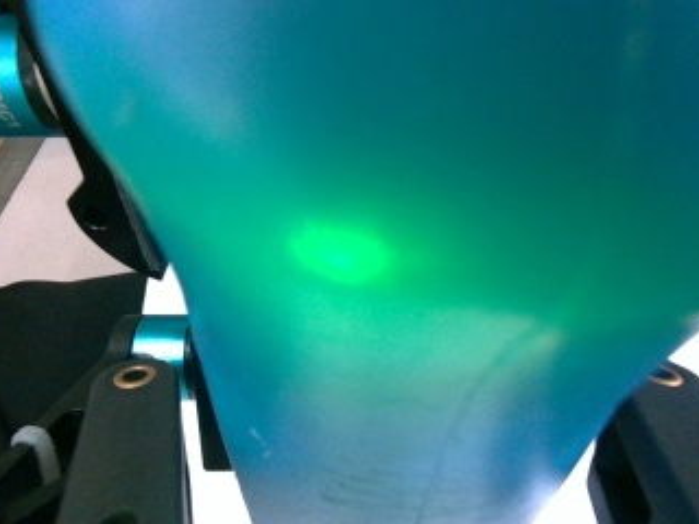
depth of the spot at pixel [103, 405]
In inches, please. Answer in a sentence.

The range from the camera to the spot at pixel [103, 405] is 2.5 in.

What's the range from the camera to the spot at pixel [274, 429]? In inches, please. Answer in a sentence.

The camera is separated from the spot at pixel [274, 429] by 2.6 in.

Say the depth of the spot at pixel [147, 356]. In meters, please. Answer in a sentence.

Looking through the camera, the spot at pixel [147, 356] is about 0.083 m away.

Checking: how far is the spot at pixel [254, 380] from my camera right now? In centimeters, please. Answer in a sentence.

Seen from the camera, the spot at pixel [254, 380] lies at a depth of 6.1 cm.

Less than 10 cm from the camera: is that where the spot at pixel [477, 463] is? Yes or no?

yes

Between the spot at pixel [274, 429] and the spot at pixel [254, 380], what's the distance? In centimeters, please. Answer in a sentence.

The distance of the spot at pixel [274, 429] from the spot at pixel [254, 380] is about 1.0 cm.

